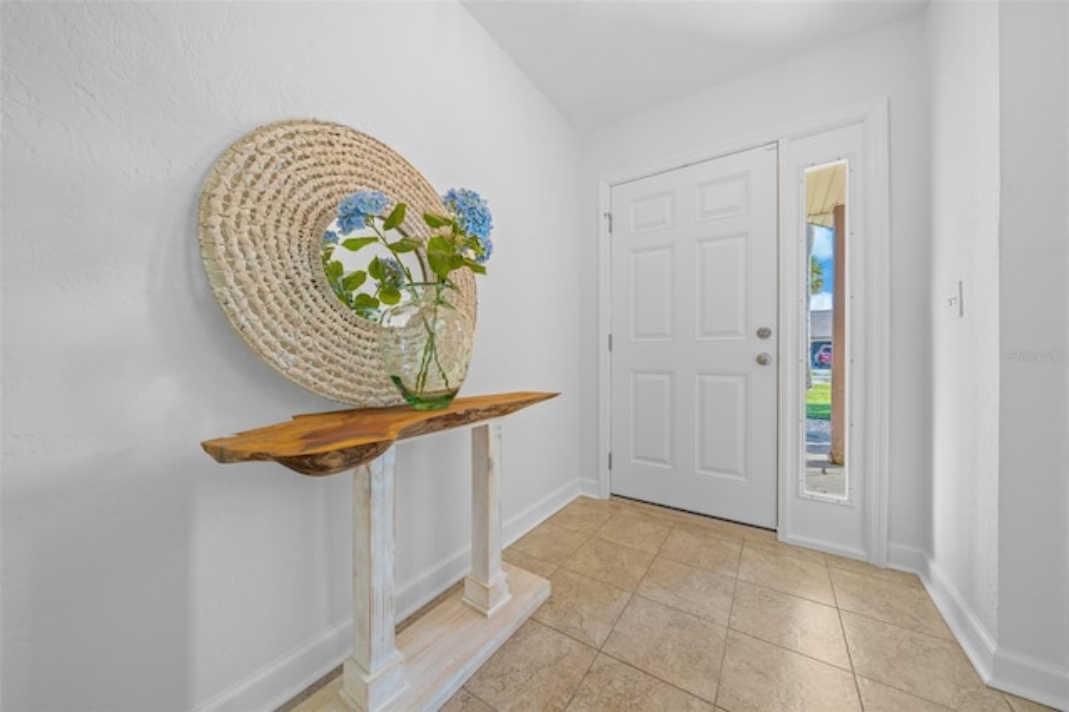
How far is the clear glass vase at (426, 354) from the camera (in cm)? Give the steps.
Edges: (426, 282), (426, 410)
Physical size ≈ 34.4 cm
Apparent size = 410 - 282 = 128 px
Focal length ≈ 380 px
Distance from the camera = focal length · physical size / apparent size = 380 · 34.4 / 128 = 102.1 cm
